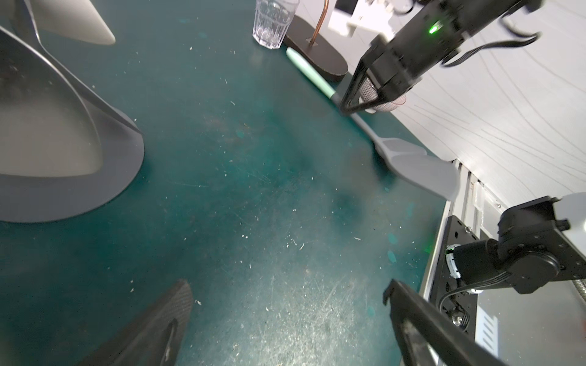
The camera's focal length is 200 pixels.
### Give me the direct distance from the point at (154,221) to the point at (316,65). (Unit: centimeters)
about 40.8 centimeters

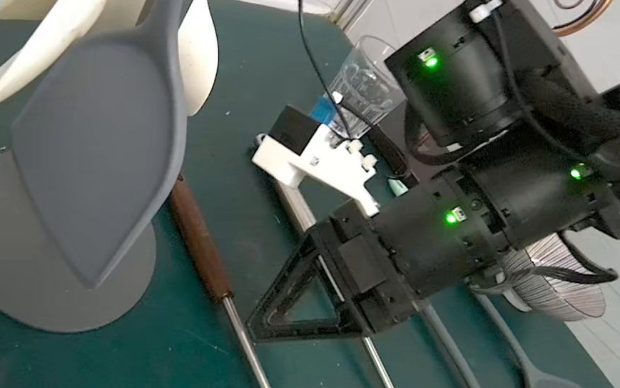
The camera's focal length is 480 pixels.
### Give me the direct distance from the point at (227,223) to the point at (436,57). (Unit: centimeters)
about 20.9 centimeters

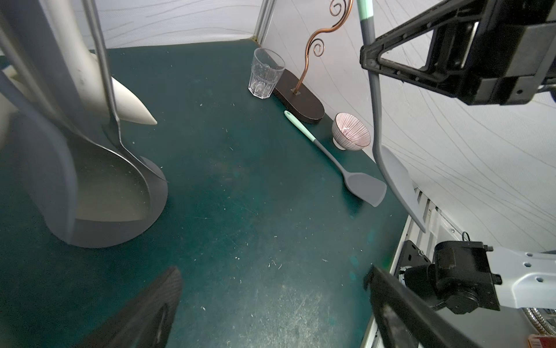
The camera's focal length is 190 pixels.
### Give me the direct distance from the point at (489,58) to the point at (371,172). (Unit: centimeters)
about 43.6 centimeters

